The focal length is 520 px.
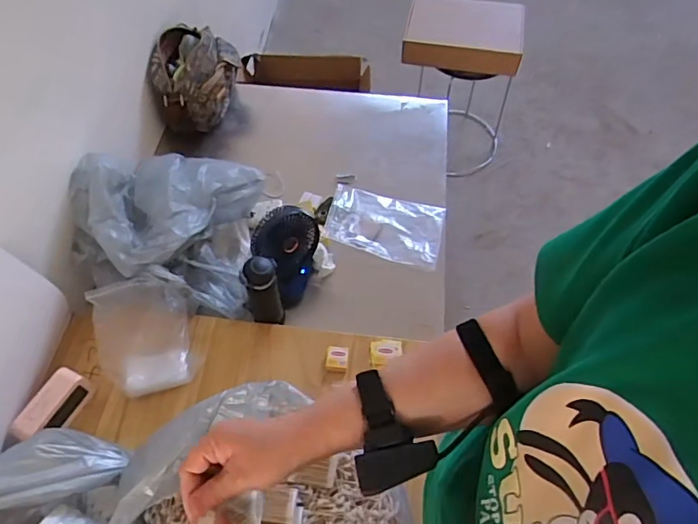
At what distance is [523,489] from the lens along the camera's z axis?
0.34 m

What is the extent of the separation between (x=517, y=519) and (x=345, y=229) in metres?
1.00

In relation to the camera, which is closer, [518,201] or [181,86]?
[181,86]

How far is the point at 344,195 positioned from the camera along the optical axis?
4.499ft

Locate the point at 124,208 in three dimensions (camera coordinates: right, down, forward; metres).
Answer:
(-0.483, -0.114, 1.111)

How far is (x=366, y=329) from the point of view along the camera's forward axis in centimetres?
123.0

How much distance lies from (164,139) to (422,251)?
33.86 inches

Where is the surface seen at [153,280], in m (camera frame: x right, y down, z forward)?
(-0.383, 0.036, 1.013)

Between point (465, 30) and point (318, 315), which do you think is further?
point (465, 30)

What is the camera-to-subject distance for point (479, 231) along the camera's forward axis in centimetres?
195.1

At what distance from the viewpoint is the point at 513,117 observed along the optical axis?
2.19 m

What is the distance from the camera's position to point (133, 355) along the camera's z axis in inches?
41.09

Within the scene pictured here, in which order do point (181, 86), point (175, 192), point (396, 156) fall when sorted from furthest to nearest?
point (396, 156) > point (181, 86) > point (175, 192)

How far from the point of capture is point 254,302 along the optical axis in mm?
1166

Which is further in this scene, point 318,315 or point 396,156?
point 396,156

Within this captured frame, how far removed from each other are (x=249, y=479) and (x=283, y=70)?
1828mm

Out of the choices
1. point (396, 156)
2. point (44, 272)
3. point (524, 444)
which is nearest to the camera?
point (524, 444)

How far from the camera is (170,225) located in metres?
1.09

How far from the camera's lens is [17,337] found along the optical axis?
945mm

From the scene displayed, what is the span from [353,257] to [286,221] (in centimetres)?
22.8

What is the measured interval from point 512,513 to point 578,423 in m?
0.10

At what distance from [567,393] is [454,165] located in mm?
1929

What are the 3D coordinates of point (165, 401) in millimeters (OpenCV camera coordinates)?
(-373, 285, 1050)
